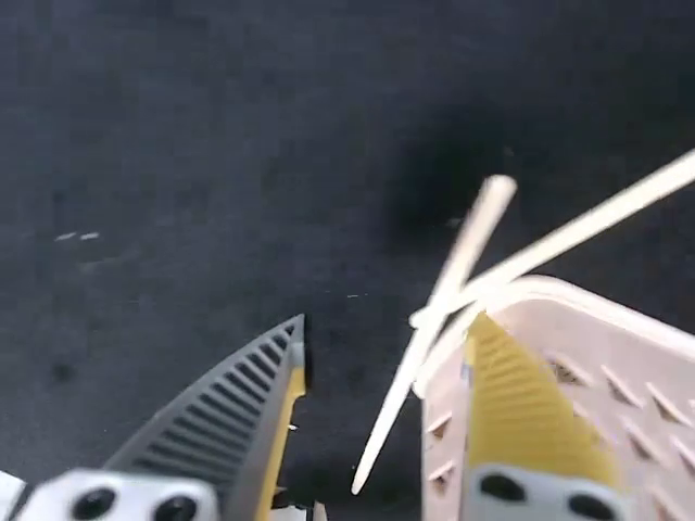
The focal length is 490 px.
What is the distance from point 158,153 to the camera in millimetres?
136

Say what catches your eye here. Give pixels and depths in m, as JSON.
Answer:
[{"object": "chopstick", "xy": [434, 326], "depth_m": 0.168}]

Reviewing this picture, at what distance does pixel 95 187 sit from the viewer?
0.474 ft

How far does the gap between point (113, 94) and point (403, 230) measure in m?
0.086

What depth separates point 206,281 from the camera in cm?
16.5

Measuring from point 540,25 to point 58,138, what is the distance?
0.125 metres

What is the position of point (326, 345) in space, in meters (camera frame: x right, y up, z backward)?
(-0.003, -0.033, -0.180)

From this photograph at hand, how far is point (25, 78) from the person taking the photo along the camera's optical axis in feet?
0.415

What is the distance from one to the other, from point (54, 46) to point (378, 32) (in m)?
0.079

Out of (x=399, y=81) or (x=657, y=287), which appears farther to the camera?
(x=657, y=287)

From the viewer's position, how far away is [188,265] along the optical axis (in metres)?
0.161

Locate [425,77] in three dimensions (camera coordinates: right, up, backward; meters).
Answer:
(0.021, 0.042, -0.117)

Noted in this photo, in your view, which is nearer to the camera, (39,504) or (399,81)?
(39,504)

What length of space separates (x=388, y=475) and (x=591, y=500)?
0.180 metres

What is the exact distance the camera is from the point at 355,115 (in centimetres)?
12.4

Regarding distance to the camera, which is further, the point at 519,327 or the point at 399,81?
the point at 519,327

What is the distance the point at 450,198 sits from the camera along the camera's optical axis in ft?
0.449

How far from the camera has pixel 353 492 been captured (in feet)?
0.816
